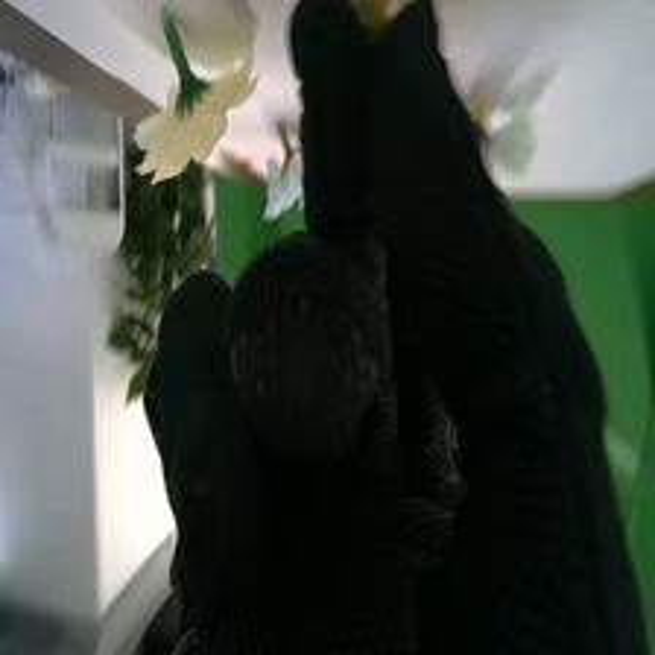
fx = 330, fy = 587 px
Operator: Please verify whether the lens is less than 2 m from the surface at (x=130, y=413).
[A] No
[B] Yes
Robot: [A] No
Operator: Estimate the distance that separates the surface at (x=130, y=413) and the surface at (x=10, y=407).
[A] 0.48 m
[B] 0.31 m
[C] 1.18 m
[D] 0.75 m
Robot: [D] 0.75 m
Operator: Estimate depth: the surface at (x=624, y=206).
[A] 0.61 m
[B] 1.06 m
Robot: [B] 1.06 m
